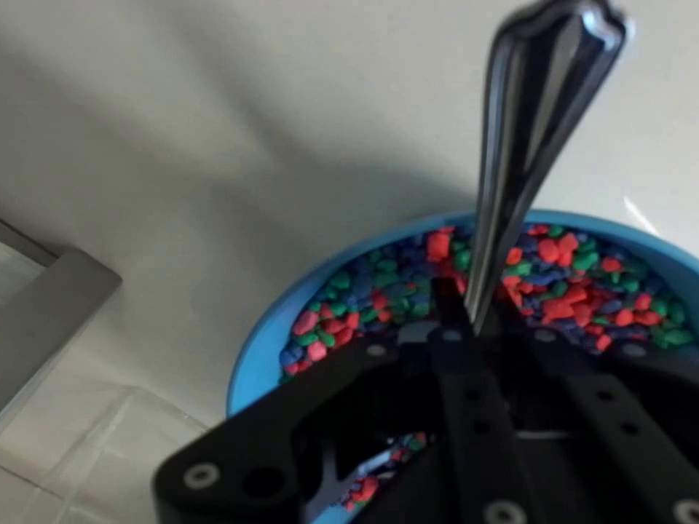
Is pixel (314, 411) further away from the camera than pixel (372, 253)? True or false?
False.
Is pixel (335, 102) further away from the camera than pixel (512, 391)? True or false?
True.
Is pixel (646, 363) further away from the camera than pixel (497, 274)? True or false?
False.
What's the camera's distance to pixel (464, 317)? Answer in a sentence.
The depth is 13.8 cm.
